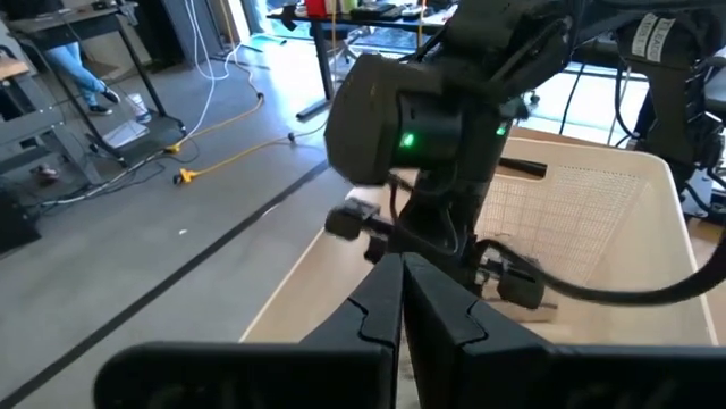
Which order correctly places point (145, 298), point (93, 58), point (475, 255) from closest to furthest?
point (475, 255), point (145, 298), point (93, 58)

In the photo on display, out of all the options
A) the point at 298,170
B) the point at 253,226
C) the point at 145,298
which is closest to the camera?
the point at 145,298

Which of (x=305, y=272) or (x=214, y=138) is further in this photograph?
(x=214, y=138)

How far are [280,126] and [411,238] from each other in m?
3.125

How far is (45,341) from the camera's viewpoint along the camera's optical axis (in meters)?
1.695

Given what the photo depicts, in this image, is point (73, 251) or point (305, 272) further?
point (73, 251)

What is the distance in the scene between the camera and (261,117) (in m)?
3.406

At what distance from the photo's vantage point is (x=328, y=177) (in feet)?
8.311

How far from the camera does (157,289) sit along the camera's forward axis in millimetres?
1879

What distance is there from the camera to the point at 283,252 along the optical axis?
6.554 ft

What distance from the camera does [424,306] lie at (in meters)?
0.081

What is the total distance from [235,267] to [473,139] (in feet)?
6.224

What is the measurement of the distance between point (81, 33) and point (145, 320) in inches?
81.10

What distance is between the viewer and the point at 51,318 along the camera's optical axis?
1.795 m

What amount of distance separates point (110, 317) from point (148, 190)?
3.772ft

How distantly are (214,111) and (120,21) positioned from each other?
1.088 meters

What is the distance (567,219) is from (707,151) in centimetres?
29.1

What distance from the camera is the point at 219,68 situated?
15.117 ft

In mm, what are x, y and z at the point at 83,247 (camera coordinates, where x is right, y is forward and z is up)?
(-1717, 2205, -239)

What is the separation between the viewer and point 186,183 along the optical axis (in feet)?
8.728

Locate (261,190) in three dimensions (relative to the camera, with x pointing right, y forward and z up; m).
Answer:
(-0.711, 2.497, 0.118)

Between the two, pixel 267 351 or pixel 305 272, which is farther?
pixel 305 272

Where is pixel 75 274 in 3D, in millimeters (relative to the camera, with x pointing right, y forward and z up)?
(-1622, 2025, -372)
